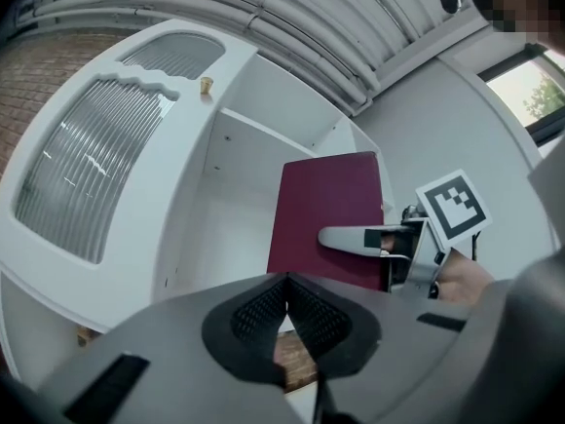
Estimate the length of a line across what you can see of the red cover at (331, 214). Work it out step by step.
Actual span ≈ 15.3 cm
Opposite edges: (277, 206), (382, 222)
Apparent span = √((382 - 277)² + (222 - 206)²) = 106 px
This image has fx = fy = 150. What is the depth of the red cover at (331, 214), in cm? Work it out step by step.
Distance from the camera = focal length · actual span / apparent span = 150 · 15.3 / 106 = 21.7 cm
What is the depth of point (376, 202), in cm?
17.2
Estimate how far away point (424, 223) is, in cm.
10.6
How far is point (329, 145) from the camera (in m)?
0.545
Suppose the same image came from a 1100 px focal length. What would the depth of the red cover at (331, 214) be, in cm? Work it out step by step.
Distance from the camera = focal length · actual span / apparent span = 1100 · 15.3 / 106 = 158.8 cm
